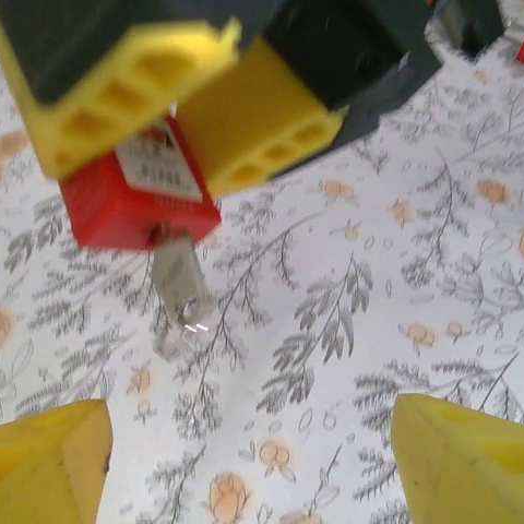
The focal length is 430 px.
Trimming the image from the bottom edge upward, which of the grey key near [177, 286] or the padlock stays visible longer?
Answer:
the padlock
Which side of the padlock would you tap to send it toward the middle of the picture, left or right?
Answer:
left
